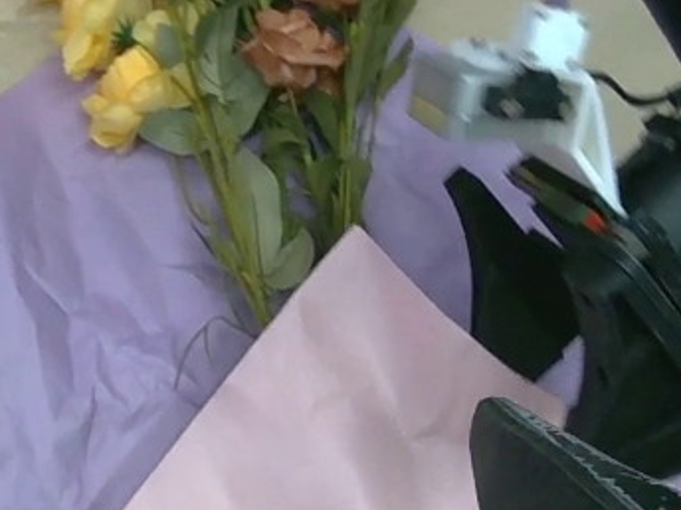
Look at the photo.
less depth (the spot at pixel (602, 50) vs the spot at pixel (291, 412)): The spot at pixel (291, 412).
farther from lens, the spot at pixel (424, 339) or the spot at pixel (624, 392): The spot at pixel (424, 339).
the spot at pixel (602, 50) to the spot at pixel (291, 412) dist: 33.6 cm.
